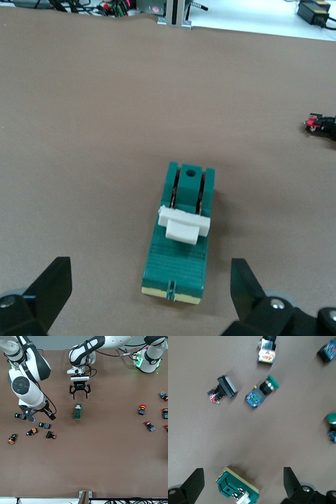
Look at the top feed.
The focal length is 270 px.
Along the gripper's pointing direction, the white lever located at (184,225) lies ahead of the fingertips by 35 millimetres.
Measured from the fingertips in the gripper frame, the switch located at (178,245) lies 18 millimetres right, 3 millimetres up and 40 millimetres forward.
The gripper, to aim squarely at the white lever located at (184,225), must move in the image up.
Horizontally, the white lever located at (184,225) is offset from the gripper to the right.
